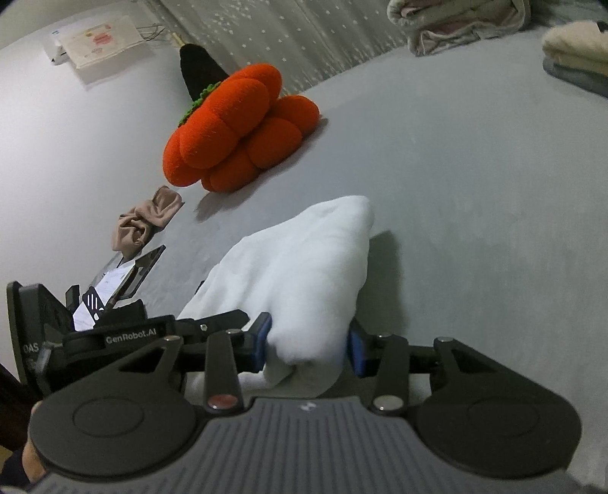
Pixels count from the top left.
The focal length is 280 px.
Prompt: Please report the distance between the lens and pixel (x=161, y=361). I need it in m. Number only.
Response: 0.069

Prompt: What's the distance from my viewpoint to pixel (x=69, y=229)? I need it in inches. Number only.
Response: 47.9

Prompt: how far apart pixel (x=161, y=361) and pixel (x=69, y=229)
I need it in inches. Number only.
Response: 70.5

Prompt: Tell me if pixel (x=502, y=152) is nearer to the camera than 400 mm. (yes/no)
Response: yes

